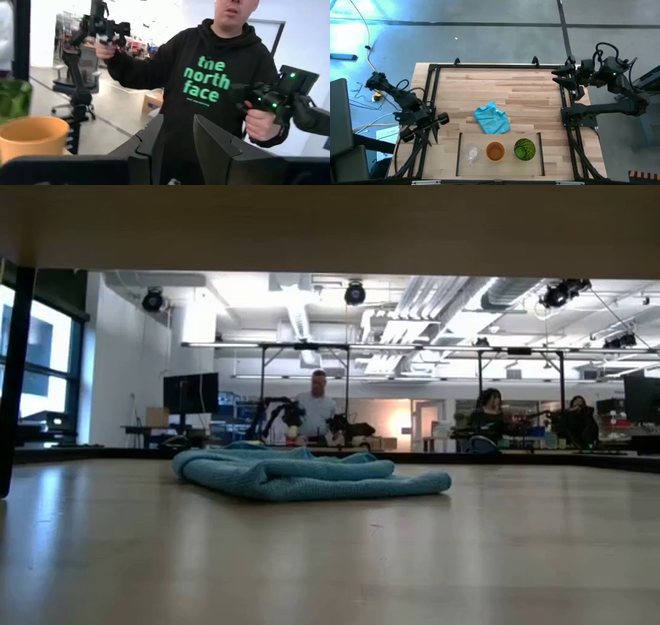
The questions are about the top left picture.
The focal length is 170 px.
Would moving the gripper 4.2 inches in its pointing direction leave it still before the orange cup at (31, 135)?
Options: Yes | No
Yes
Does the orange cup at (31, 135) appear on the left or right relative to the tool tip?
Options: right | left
left
